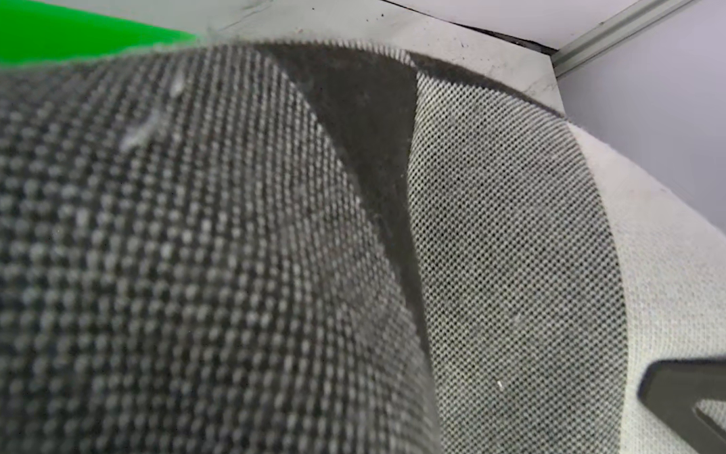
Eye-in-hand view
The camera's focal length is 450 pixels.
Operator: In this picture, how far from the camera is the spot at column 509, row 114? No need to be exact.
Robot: I'd say 16 cm.
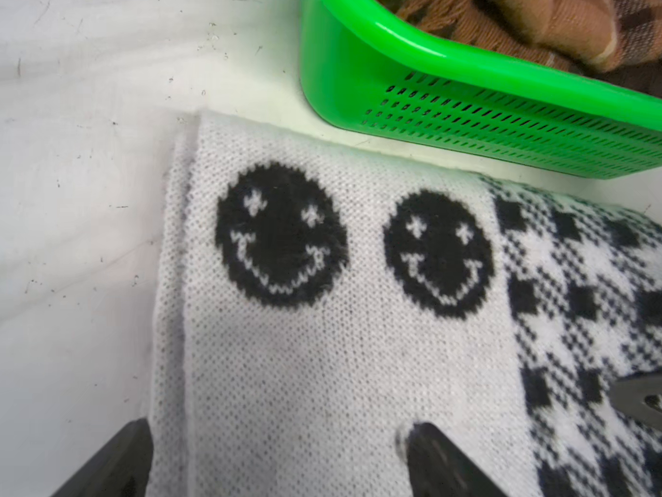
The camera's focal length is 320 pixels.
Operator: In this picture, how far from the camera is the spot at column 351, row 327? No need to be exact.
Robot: I'd say 15 cm.
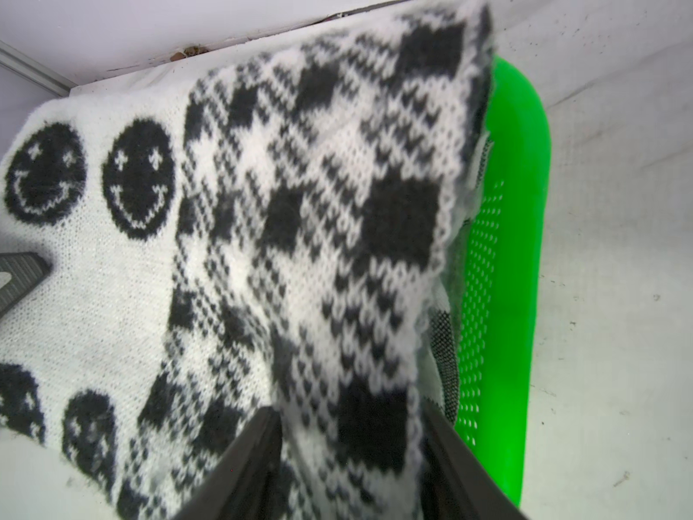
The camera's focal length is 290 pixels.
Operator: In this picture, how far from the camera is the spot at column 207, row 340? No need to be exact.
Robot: I'd say 13 cm.
